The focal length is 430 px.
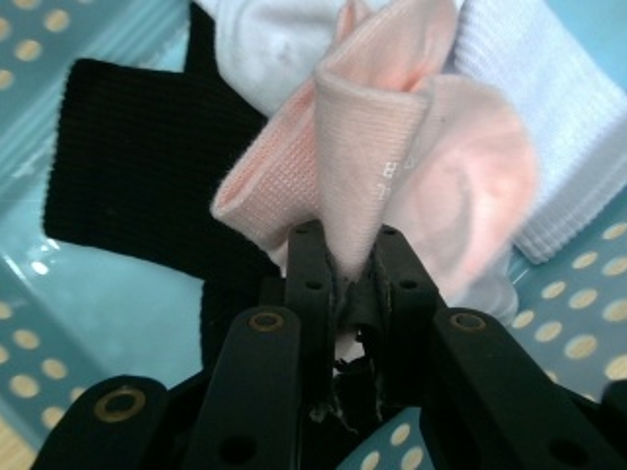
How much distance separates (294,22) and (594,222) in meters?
0.134

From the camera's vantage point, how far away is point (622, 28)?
0.170m

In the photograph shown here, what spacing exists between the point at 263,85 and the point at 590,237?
0.132 meters

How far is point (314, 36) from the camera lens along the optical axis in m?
0.141

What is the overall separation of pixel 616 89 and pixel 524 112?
40mm

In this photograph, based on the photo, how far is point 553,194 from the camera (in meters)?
0.162

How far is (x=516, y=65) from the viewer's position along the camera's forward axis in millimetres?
154

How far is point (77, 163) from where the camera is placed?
16.1 cm

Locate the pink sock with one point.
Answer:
[381, 155]

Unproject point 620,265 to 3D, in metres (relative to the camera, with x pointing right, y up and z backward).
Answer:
(0.097, -0.010, -0.136)

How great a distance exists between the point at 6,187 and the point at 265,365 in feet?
0.550

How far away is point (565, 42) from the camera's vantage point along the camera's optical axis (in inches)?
6.33

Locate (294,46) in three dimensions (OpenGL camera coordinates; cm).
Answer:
(-0.6, 6.3, -14.2)

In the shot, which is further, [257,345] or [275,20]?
[275,20]

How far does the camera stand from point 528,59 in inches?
6.14

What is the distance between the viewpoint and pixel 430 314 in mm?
78

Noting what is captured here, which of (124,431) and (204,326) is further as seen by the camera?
(204,326)

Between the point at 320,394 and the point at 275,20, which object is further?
the point at 275,20
